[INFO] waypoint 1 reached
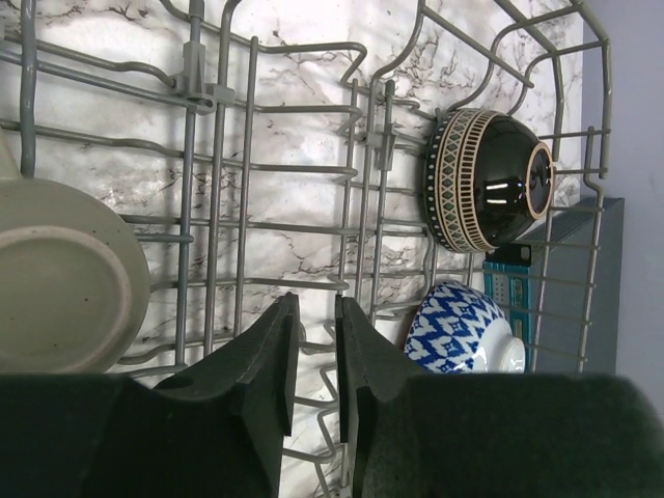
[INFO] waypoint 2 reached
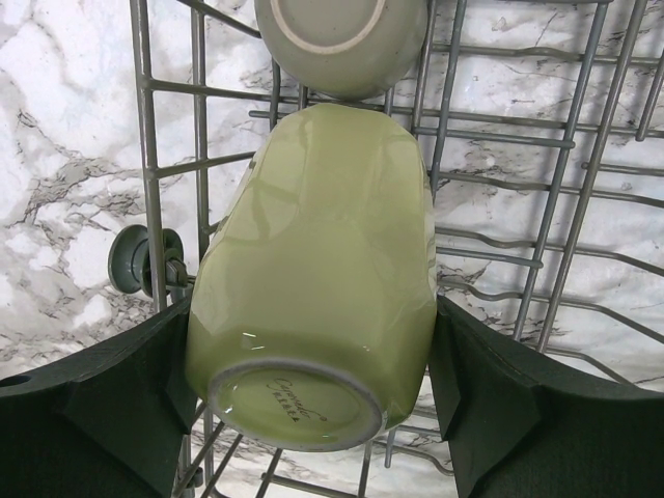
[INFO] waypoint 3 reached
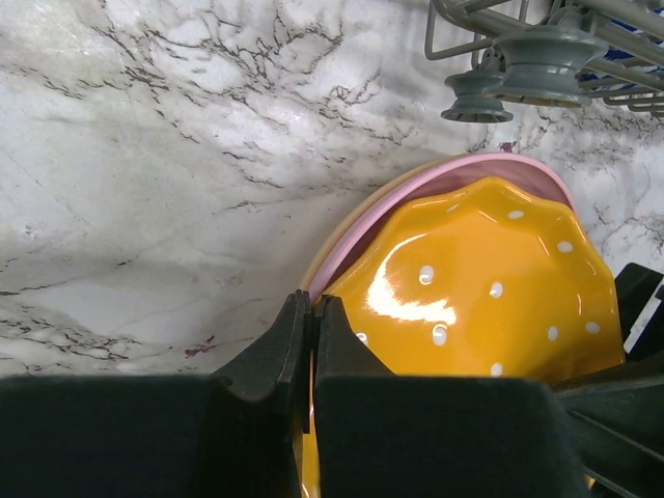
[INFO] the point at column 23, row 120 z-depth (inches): 5.2
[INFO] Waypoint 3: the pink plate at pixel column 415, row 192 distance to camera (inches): 6.8
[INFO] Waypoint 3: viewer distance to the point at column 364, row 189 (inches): 7.9
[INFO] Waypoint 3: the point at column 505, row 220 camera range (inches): 7.8
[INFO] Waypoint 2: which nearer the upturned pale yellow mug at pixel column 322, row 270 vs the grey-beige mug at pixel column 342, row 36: upturned pale yellow mug
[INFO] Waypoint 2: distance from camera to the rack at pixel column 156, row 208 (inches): 5.6
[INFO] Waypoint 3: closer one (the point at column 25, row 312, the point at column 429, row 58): point at column 25, row 312
